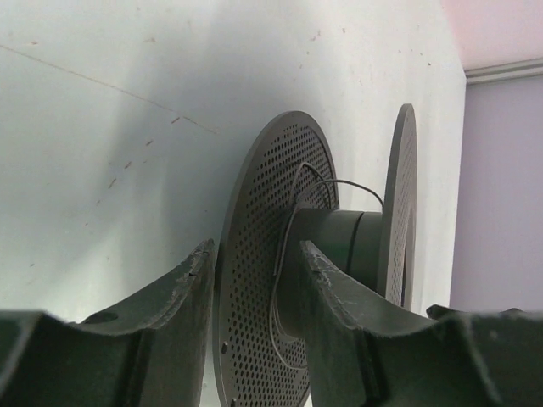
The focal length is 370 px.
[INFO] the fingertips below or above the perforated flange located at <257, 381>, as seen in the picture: above
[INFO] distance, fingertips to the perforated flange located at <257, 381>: 3.6 inches
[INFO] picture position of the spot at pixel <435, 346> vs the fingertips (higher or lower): lower
